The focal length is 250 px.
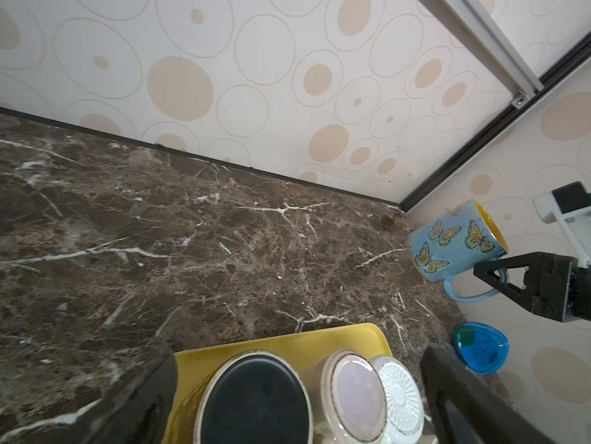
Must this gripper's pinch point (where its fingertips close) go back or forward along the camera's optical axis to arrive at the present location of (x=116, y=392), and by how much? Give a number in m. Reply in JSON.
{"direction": "back", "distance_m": 0.022}

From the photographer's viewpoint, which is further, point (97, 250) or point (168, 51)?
point (168, 51)

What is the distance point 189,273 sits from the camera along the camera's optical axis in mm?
361

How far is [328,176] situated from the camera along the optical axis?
0.702 m

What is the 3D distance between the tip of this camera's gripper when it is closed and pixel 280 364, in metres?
0.158

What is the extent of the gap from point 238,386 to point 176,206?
0.965 feet

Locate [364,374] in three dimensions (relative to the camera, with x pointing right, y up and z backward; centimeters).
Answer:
(7.4, -15.3, -26.5)

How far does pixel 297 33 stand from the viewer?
0.418 m

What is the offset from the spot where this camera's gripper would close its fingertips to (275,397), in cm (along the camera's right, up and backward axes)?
(-1.9, -9.2, -12.3)

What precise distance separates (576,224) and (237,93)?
1.716 feet

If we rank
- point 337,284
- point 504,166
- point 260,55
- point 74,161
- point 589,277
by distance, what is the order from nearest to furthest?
point 589,277, point 74,161, point 260,55, point 337,284, point 504,166

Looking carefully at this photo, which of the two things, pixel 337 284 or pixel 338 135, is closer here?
pixel 337 284

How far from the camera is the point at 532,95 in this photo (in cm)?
61.0

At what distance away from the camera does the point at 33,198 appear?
31.8 centimetres

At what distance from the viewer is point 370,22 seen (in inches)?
17.01

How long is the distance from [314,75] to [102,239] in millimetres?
433

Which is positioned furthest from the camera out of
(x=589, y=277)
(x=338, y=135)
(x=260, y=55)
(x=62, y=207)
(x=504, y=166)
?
(x=504, y=166)

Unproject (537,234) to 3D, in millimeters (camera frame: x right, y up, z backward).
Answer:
(603, -29, -603)

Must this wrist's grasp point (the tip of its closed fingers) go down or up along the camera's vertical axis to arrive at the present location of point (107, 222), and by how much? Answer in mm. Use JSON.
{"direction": "up", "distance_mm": 50}

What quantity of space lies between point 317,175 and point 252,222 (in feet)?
0.927

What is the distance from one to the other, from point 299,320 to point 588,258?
0.365 metres

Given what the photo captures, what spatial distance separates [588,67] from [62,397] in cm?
106.6

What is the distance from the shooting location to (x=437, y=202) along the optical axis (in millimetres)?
824

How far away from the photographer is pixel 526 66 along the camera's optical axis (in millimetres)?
535

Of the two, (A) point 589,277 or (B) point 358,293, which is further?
(B) point 358,293

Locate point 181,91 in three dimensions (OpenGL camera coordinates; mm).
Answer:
(-200, 213, -439)

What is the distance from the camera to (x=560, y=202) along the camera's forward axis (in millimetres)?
284
